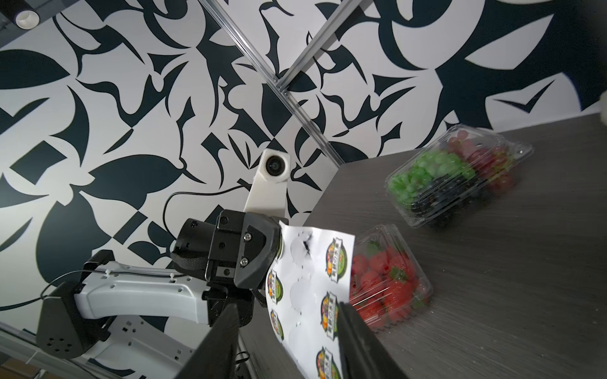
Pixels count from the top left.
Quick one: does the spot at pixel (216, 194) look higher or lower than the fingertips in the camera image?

In the camera image, the spot at pixel (216, 194) appears higher than the fingertips.

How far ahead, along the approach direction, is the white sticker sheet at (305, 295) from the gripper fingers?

17 mm ahead.

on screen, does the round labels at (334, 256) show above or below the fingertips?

In the photo, the round labels at (334, 256) is above the fingertips.

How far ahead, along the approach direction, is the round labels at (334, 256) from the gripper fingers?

15 mm ahead.

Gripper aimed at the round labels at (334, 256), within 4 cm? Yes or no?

Yes.

